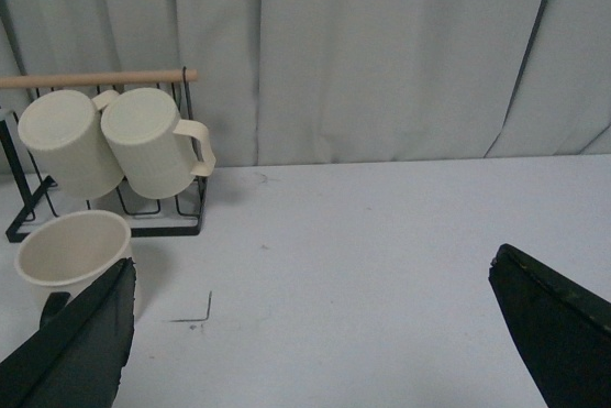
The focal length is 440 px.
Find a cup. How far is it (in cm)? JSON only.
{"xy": [147, 135], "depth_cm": 40.7}
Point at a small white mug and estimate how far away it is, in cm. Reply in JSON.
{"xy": [59, 124], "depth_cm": 41.2}
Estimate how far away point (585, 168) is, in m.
0.617
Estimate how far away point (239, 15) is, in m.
0.498
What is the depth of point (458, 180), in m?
0.597
